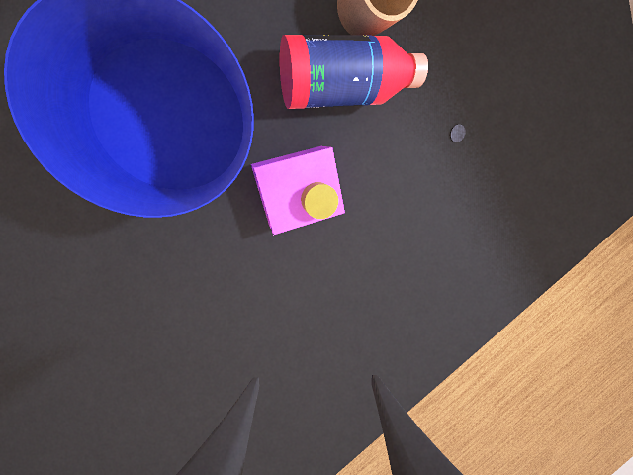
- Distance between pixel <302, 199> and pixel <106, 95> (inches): 7.5
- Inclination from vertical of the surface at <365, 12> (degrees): 1
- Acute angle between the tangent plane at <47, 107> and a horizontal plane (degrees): 89
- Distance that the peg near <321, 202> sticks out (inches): 0.6
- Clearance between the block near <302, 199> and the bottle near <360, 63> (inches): 1.4
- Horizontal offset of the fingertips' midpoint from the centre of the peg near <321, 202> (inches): 2.6
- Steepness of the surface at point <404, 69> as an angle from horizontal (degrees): 31
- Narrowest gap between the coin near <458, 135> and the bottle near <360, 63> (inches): 3.3
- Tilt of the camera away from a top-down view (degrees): 24
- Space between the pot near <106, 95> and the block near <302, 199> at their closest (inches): 0.6
